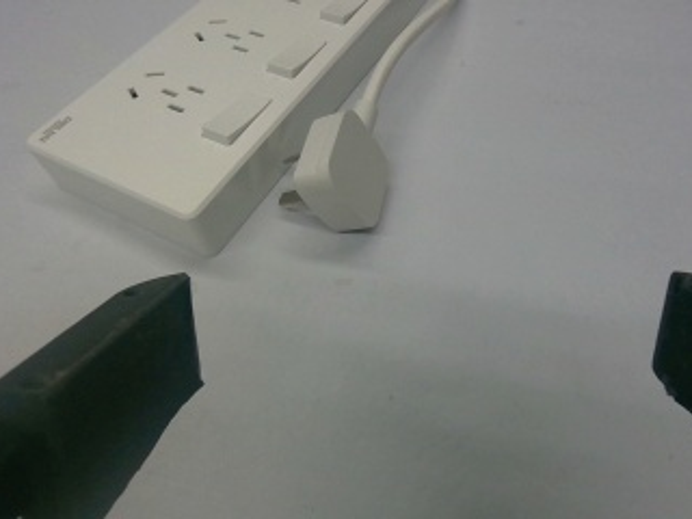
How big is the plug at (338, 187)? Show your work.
True size ≈ 3.9 cm
Edges: (324, 221), (365, 126)
Size in the image = √((365 − 324)² + (221 − 126)²) = 103 px
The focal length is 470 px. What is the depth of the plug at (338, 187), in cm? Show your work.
Depth = focal length × true size ÷ size in the image = 470 × 3.9 ÷ 103 = 17.8 cm
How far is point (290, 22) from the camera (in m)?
0.222
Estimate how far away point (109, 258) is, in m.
0.182
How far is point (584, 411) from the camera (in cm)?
14.7
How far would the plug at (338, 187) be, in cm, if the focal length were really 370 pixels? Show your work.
Depth = focal length × true size ÷ size in the image = 370 × 3.9 ÷ 103 = 14.0 cm
